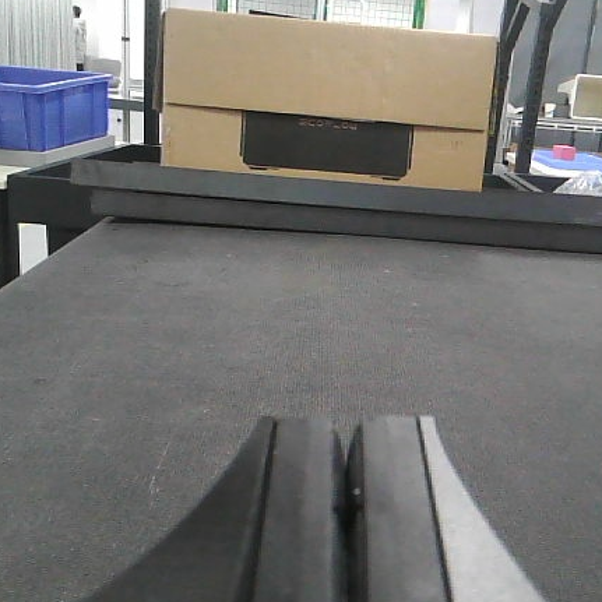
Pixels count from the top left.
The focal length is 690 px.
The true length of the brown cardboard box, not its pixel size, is 18 inches.
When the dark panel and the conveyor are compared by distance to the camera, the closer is the conveyor.
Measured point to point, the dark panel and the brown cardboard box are 4 inches apart.
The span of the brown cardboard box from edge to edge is 8 inches.
